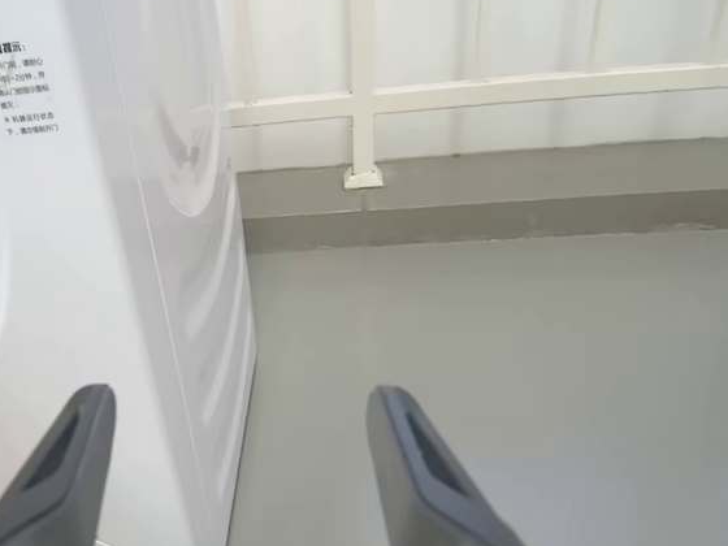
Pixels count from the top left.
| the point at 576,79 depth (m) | 1.080 |
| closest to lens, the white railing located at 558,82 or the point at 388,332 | point at 388,332 |
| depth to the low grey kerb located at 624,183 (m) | 1.103 |
